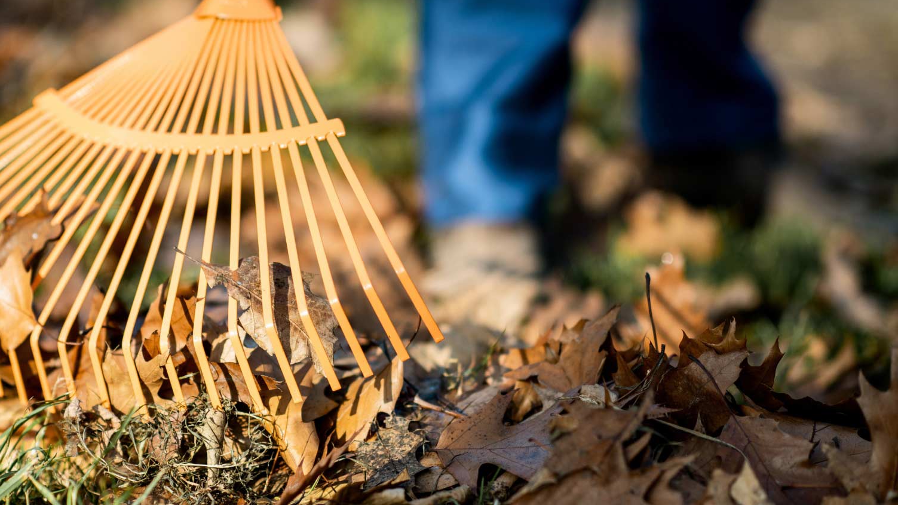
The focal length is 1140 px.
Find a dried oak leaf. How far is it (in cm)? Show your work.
Location: (281, 309)
Edge pixels: (193, 259), (335, 351)
Span in pixels = √((335 - 193)² + (351 - 259)²) = 169 px
Real span ≈ 11.5 cm
Depth = focal length · real span / span in pixels = 1140 · 11.5 / 169 = 77.6 cm
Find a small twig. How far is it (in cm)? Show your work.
Location: (649, 308)
Edge pixels: (646, 272), (656, 346)
Span in pixels = √((656 - 646)² + (346 - 272)²) = 75 px
Real span ≈ 5.1 cm
Depth = focal length · real span / span in pixels = 1140 · 5.1 / 75 = 77.5 cm
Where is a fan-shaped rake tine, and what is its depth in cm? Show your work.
Location: (189, 210)
Edge pixels: (179, 396), (220, 24)
Span in pixels = √((220 - 179)² + (396 - 24)²) = 374 px
Real span ≈ 28.8 cm
Depth = focal length · real span / span in pixels = 1140 · 28.8 / 374 = 87.8 cm
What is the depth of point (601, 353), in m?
0.835
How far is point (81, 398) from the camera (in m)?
0.831
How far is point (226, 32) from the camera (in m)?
0.928
